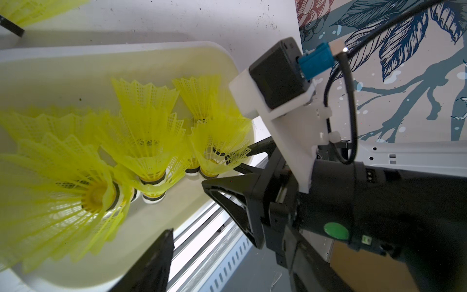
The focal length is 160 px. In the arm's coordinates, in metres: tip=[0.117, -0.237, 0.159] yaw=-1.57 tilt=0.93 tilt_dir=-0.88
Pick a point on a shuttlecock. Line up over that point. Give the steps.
Shuttlecock: pixel (65, 199)
Where the gripper would land: (151, 198)
Gap right in the image ~ -0.067 m
Gap up in the image ~ 0.014 m
Image right, in the arm's axes = (cos(yaw), sin(yaw)) = (cos(-1.57), sin(-1.57)) = (0.001, -1.000)
Image up, in the arm's axes = (-sin(yaw), cos(yaw)) = (1.000, 0.001)
Move = gap right * image right + gap up * image up = -0.067 * (0.001, -1.000) + 0.014 * (1.000, 0.001) = (0.014, 0.067) m
Goal = tip + move = (0.117, -0.237) + (0.014, 0.067) = (0.131, -0.170) m
Distance to move = sqrt(0.014**2 + 0.067**2) = 0.068 m
Lined up before moving (within 0.02 m)? 0.068 >= 0.02, so no
